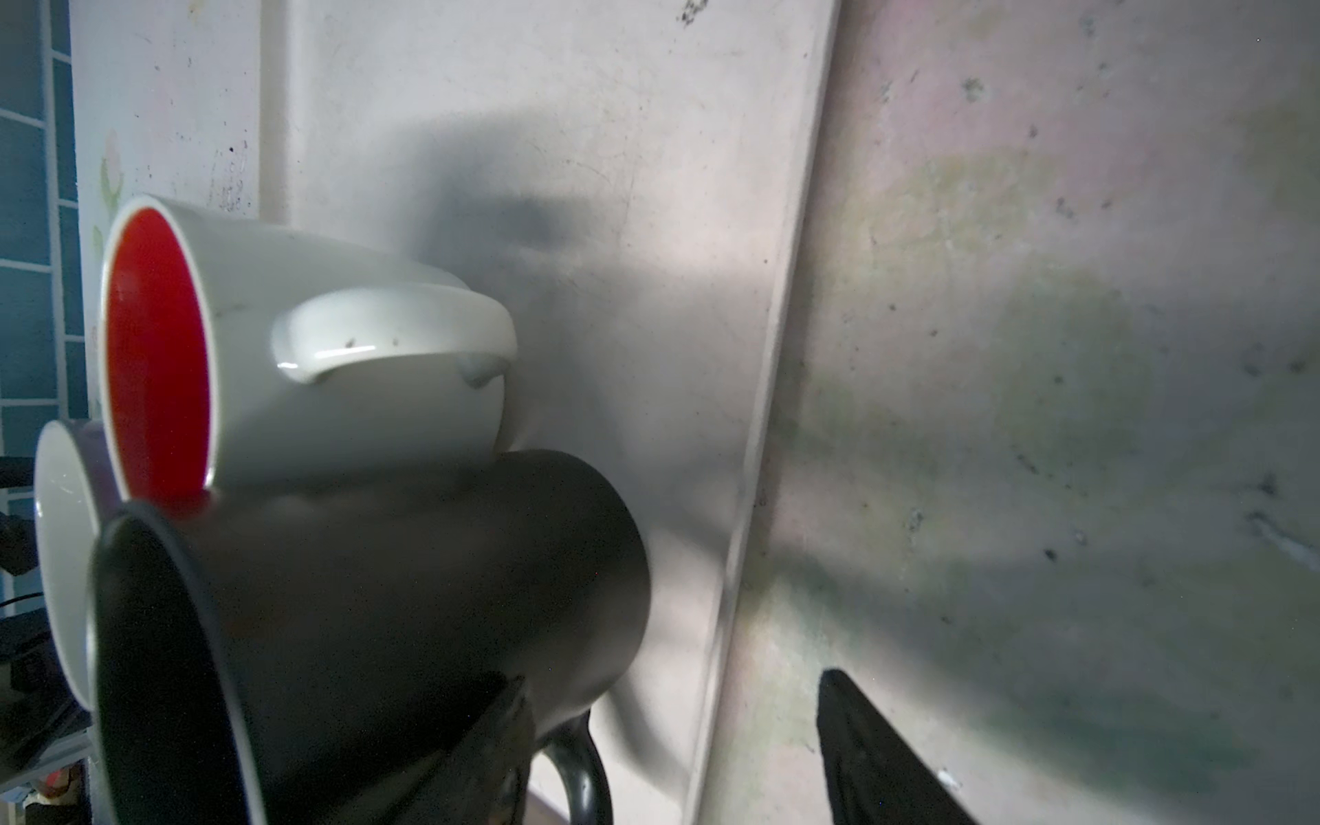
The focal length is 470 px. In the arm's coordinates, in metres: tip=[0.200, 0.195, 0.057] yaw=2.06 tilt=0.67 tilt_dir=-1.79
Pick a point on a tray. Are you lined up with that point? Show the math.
Tray: pixel (571, 107)
Where the gripper would land if lowered straight down: (748, 611)
Error right in the picture ≈ -0.055 m
Error up in the picture ≈ 0.143 m
Picture right, in the arm's axes = (cos(yaw), sin(yaw)) = (cos(2.06), sin(2.06)) = (-0.470, 0.883)
Picture up, in the arm's axes = (-sin(yaw), cos(yaw)) = (-0.883, -0.470)
Move = error right × picture right + error up × picture up = -0.055 × (-0.470, 0.883) + 0.143 × (-0.883, -0.470) = (-0.100, -0.116) m
New position = tip + move = (0.200, 0.195) + (-0.100, -0.116) = (0.100, 0.079) m
Distance to move = √((-0.100)² + (-0.116)²) = 0.153 m
Lined up (within 0.02 m)? 0.153 ≥ 0.02, so no
